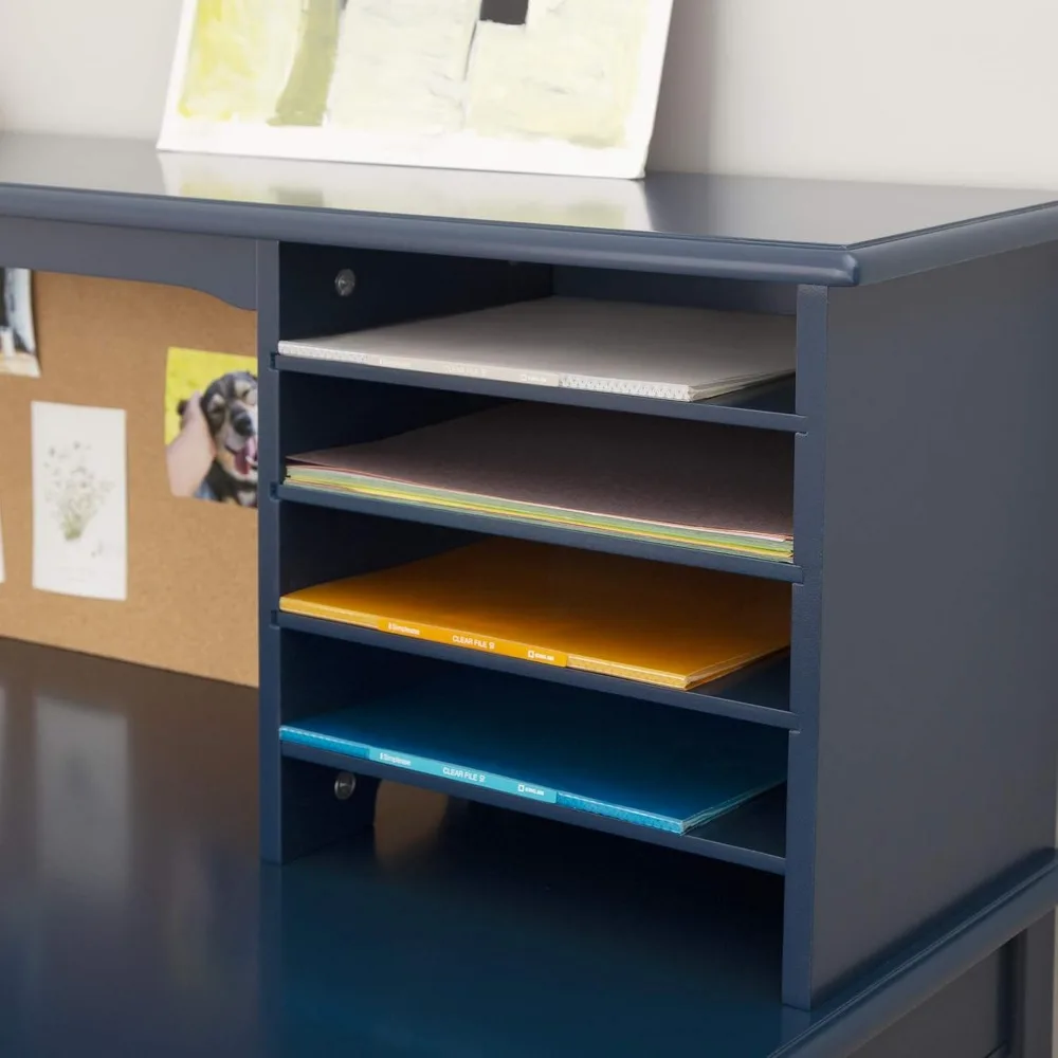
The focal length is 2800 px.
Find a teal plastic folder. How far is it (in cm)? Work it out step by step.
Location: (560, 747)
Edge pixels: (285, 726), (784, 777)
Span in the image = √((784 − 285)² + (777 − 726)²) = 502 px
True span ≈ 27.5 cm
Distance from the camera = focal length × true span / span in the image = 2800 × 27.5 / 502 = 153.4 cm
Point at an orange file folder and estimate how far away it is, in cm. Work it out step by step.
Location: (567, 612)
Edge pixels: (288, 595), (787, 628)
Span in the image = √((787 − 288)² + (628 − 595)²) = 500 px
True span ≈ 27.6 cm
Distance from the camera = focal length × true span / span in the image = 2800 × 27.6 / 500 = 154.6 cm
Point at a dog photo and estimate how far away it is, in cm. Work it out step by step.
Location: (212, 425)
Edge pixels: (203, 351), (218, 502)
Span in the image = √((218 − 203)² + (502 − 351)²) = 152 px
True span ≈ 10.1 cm
Distance from the camera = focal length × true span / span in the image = 2800 × 10.1 / 152 = 186.1 cm
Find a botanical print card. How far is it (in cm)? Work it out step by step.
Location: (80, 500)
Edge pixels: (74, 405), (85, 596)
Span in the image = √((85 − 74)² + (596 − 405)²) = 191 px
True span ≈ 13.3 cm
Distance from the camera = focal length × true span / span in the image = 2800 × 13.3 / 191 = 195.0 cm
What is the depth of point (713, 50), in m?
1.678
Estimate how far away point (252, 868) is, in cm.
156.4
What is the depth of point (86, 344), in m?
1.922
